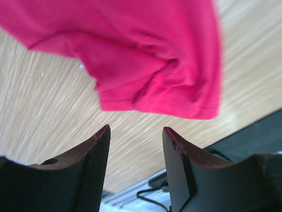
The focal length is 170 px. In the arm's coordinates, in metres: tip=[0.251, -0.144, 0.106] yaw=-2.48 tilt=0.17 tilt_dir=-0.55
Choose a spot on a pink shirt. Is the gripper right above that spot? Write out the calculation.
Pink shirt: at (154, 58)
Going straight down, the gripper lands at: (142, 75)
Offset right in the image ≈ 0.014 m
Offset up in the image ≈ 0.027 m
Image right, in the arm's axes = (cos(yaw), sin(yaw)) = (cos(-2.48), sin(-2.48)) = (-0.789, -0.614)
Image up, in the arm's axes = (-sin(yaw), cos(yaw)) = (0.614, -0.789)
Move = offset right × image right + offset up × image up = 0.014 × (-0.789, -0.614) + 0.027 × (0.614, -0.789) = (0.006, -0.030) m
Target = tip + move = (0.251, -0.144) + (0.006, -0.030) = (0.257, -0.174) m
Distance to move = √(0.006² + (-0.030)²) = 0.031 m
Lined up (within 0.02 m)? 0.031 ≥ 0.02, so no
